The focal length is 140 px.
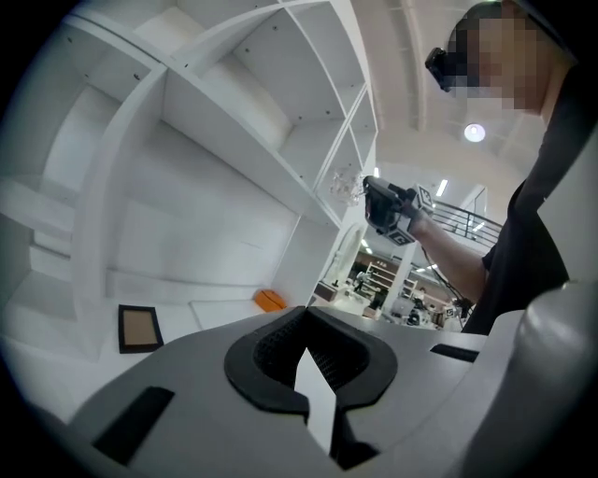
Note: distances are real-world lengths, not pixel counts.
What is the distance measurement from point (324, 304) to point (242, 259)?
2.890 feet

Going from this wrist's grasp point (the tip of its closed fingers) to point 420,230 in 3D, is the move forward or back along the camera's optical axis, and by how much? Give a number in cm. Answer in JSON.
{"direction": "forward", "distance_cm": 16.7}

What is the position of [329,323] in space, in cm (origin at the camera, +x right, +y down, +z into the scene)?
(1.7, 5.2, 7.9)

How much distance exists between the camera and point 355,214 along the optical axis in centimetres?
150.7

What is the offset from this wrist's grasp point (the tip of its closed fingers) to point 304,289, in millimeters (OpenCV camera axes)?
(1, 191, 541)

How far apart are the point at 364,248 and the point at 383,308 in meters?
2.40

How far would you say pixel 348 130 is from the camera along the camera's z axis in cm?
43.7

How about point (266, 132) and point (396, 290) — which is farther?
point (396, 290)

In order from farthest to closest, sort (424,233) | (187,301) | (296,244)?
(296,244)
(187,301)
(424,233)

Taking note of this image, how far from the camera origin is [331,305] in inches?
43.45

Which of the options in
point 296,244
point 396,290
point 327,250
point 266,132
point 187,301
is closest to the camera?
point 187,301

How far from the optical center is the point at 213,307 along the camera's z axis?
450mm

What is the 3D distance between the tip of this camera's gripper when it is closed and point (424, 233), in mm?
333

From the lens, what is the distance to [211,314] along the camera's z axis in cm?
41.3

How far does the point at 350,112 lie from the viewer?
0.41m

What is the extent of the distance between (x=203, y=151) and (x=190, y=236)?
26.5cm

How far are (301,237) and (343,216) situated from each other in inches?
9.39

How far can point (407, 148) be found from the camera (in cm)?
335.7

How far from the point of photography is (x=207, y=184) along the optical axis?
14.91 inches

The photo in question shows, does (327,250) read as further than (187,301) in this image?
Yes

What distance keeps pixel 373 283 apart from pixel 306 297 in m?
4.40

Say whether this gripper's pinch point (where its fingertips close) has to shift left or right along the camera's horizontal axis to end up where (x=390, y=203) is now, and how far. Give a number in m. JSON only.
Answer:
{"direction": "right", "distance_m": 0.207}

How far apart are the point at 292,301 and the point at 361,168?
2.412 feet

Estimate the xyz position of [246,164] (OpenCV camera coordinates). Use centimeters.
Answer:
(-15.8, -20.9, 35.7)

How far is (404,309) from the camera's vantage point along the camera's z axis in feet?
8.62

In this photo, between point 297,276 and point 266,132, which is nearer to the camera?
point 266,132

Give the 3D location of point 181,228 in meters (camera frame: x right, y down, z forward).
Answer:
(-0.368, -0.032, 0.356)
